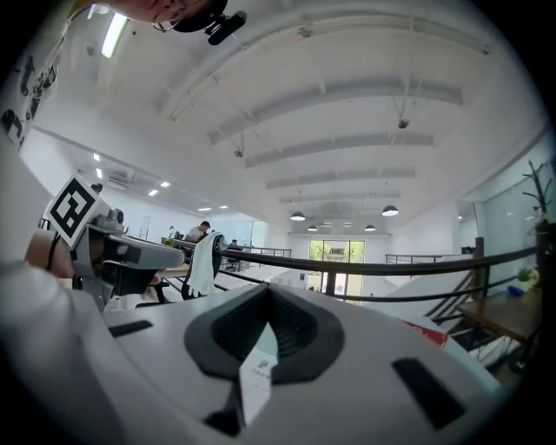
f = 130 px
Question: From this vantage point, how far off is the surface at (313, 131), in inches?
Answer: 107.8 inches

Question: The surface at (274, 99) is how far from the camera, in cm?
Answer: 195.0 centimeters

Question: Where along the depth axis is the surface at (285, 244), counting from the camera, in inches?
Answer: 262.5 inches

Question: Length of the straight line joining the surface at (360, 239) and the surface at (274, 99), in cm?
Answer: 635.1 centimeters

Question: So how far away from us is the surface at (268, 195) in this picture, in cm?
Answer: 547.2 centimeters

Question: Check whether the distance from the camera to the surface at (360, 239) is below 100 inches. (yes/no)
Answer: No

